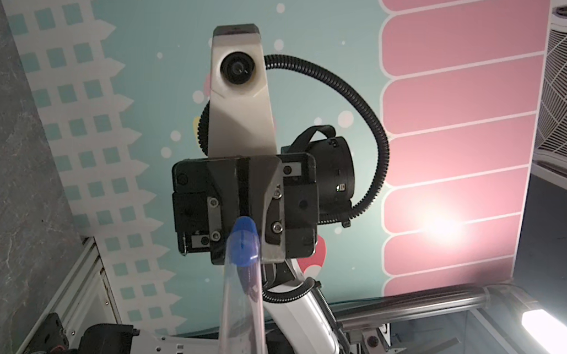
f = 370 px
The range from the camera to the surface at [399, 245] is 0.848 meters.
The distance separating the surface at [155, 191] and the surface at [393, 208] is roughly 0.498 meters.
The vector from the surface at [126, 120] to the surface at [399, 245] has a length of 0.624 meters.
